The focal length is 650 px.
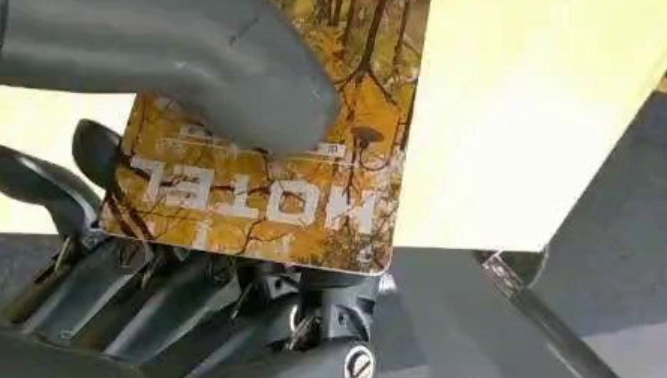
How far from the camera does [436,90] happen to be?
0.371 metres

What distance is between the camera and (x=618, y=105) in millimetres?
461

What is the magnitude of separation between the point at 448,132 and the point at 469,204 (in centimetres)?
8.2

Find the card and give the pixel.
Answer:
(379, 41)

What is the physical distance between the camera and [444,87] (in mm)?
373

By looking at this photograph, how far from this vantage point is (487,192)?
0.464 meters

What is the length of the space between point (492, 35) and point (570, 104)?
0.345ft

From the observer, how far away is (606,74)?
1.416 feet

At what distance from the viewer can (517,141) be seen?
43.8cm

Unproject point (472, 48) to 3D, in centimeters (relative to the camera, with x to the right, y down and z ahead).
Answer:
(7.6, -7.7, 36.3)

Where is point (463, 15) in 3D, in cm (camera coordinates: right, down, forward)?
(6.7, -9.0, 34.3)

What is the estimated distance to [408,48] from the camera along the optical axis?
0.417ft

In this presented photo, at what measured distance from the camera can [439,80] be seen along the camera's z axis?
14.46 inches
